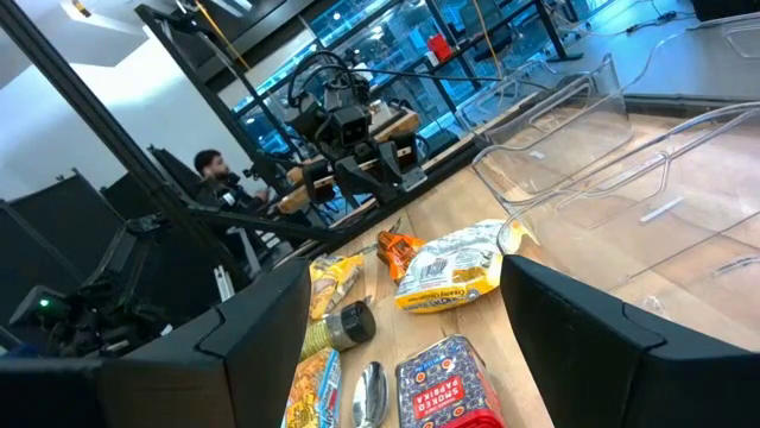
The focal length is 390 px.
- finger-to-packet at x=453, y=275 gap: 29.0 centimeters
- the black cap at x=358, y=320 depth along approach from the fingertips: 27.1 centimeters
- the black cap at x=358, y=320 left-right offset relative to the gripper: left 3.4 centimeters
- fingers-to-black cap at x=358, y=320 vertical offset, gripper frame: down 21.4 centimeters
